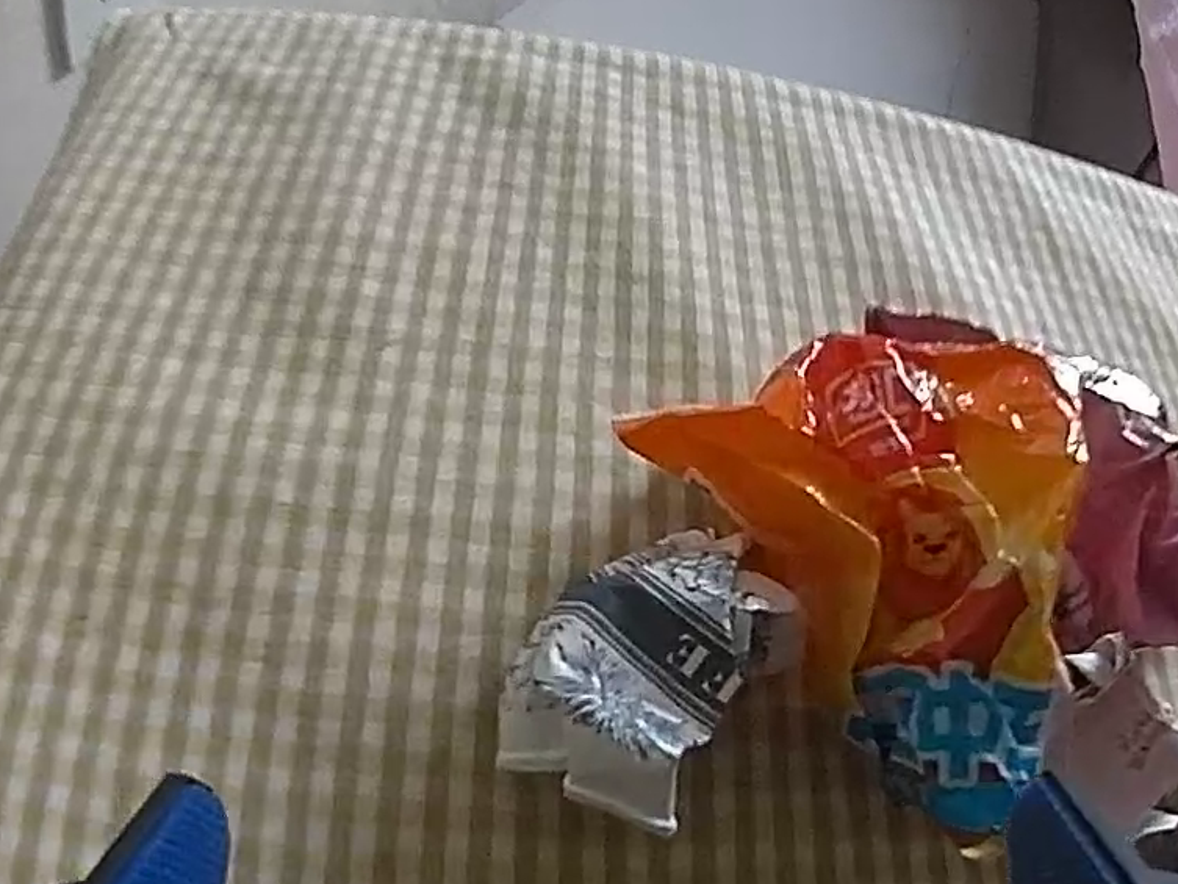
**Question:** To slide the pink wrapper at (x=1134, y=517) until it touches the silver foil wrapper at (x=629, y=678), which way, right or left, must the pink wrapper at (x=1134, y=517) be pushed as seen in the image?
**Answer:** Left

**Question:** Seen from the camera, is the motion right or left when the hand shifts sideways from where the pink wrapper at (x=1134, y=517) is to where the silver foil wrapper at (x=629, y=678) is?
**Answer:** Left

